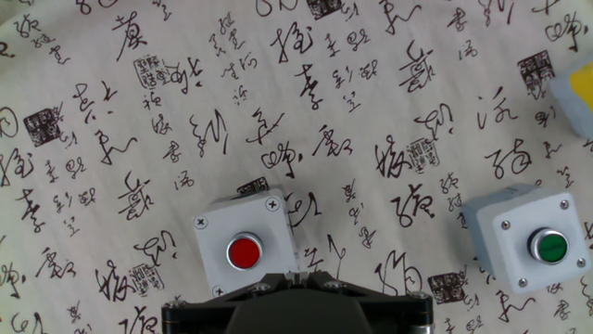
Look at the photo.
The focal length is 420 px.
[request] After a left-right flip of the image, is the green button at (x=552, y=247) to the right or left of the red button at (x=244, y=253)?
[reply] left
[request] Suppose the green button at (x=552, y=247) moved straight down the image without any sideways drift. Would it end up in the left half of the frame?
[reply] no
